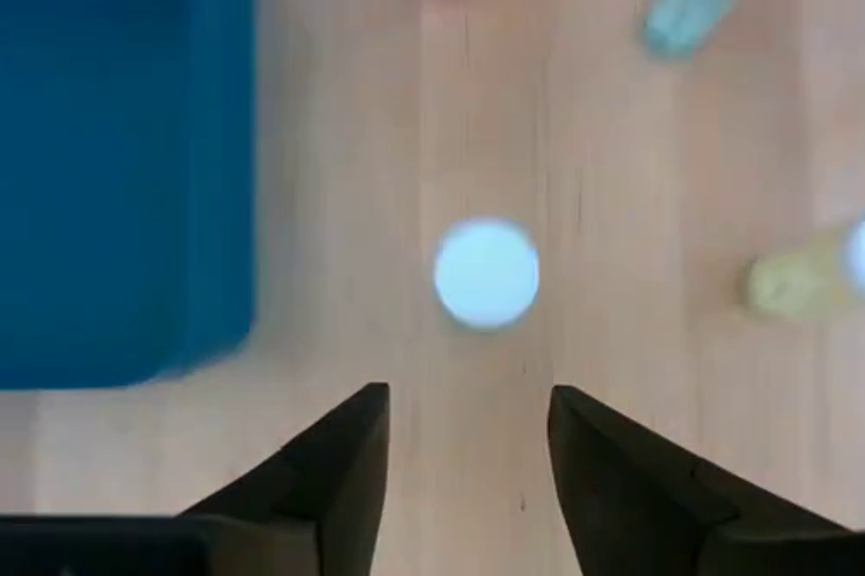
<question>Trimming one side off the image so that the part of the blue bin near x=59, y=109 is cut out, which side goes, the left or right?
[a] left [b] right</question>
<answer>a</answer>
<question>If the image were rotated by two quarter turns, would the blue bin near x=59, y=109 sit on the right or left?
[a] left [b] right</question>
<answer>b</answer>
